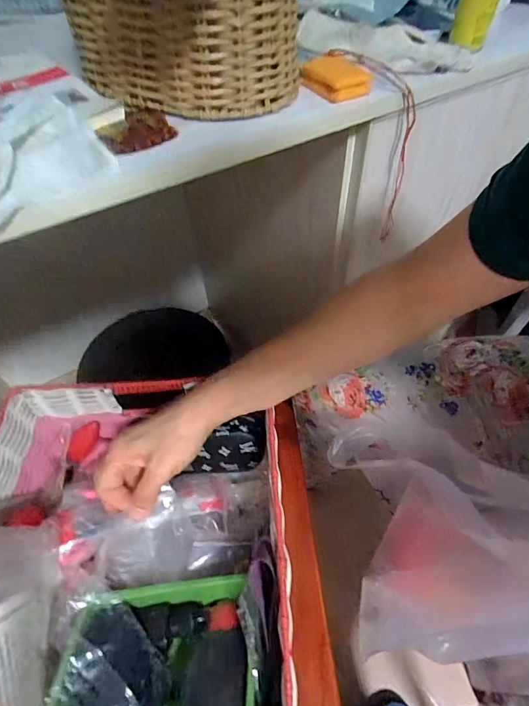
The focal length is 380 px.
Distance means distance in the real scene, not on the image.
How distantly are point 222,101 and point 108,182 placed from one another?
0.410ft

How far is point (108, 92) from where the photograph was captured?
0.362m

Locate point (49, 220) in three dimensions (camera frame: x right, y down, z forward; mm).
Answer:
(-150, -95, 282)

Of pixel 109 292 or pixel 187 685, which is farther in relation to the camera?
pixel 109 292

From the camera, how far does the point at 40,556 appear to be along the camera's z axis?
1.069ft

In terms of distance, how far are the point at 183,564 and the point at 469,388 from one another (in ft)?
1.167

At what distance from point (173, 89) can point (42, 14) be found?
39.5 centimetres

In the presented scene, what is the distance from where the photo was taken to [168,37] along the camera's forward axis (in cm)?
29.8

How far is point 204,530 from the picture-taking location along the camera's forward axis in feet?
1.251

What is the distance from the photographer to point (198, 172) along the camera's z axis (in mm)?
318

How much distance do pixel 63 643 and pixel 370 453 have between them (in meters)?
0.300

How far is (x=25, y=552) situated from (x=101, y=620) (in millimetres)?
80

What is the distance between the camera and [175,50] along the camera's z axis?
11.98 inches

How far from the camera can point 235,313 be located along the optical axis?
1.148 metres

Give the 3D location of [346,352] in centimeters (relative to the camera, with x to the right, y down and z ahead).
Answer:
(7.6, -0.2, 34.1)

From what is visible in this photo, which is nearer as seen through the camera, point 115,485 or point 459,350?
point 115,485

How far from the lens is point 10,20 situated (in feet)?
1.764

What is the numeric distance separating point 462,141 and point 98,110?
45.1 centimetres

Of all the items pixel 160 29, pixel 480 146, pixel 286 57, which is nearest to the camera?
pixel 160 29

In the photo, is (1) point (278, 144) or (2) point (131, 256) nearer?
(1) point (278, 144)

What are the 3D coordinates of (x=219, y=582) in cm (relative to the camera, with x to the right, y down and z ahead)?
(-3.7, 19.9, 34.1)

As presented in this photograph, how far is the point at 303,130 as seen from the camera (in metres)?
0.351

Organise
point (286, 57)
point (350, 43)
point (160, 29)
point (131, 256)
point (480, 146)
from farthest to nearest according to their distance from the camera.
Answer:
1. point (131, 256)
2. point (480, 146)
3. point (350, 43)
4. point (286, 57)
5. point (160, 29)
